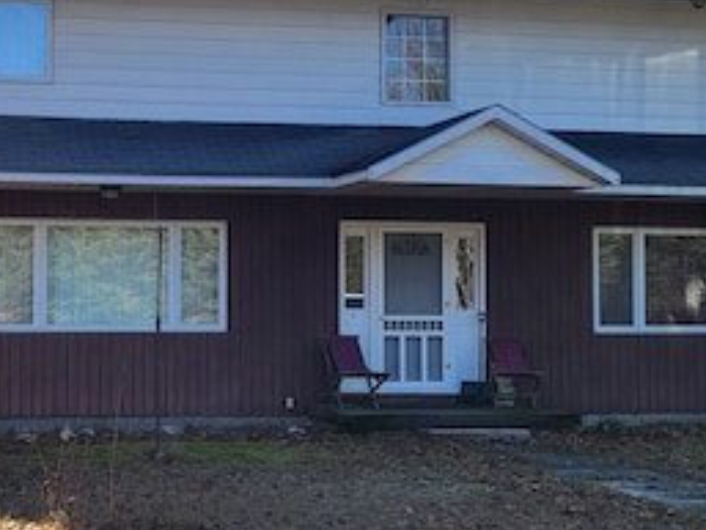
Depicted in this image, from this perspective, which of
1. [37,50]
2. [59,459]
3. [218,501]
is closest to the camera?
[218,501]

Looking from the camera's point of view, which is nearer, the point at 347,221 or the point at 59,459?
the point at 59,459

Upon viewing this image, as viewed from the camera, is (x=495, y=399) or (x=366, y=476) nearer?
(x=366, y=476)

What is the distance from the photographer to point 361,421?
13.3 m

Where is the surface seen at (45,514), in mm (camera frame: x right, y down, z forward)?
(-2382, 1948, 8624)

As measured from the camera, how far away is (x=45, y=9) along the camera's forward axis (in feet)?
43.6

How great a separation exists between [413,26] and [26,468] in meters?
7.62

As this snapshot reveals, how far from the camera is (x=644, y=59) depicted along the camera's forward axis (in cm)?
1583

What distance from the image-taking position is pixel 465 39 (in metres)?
15.0

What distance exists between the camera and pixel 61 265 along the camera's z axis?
13107mm

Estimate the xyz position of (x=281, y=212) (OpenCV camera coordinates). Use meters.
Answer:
(-0.89, -0.64, 13.92)

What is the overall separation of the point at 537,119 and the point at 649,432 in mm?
4153

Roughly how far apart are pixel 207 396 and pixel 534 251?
4.59m

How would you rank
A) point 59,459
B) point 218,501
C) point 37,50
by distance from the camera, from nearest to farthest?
point 218,501, point 59,459, point 37,50

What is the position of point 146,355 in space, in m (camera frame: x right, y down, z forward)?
(-2.45, 1.08, 13.34)

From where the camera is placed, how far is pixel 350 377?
13.8 meters

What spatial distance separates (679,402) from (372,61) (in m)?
5.84

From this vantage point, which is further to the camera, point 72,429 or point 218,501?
point 72,429

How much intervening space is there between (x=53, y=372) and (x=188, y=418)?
1700 millimetres

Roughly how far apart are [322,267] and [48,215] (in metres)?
3.43

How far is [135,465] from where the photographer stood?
11.0m

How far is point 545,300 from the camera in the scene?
15018mm

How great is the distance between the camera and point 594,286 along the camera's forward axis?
601 inches
